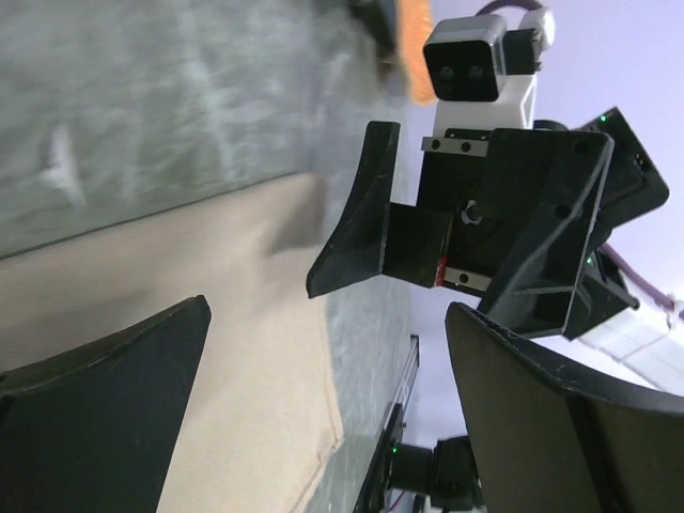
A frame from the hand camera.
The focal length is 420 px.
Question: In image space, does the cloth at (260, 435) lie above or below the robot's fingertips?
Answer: below

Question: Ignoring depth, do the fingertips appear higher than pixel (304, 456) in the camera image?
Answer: yes

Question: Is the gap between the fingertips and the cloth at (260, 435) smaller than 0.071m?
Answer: no

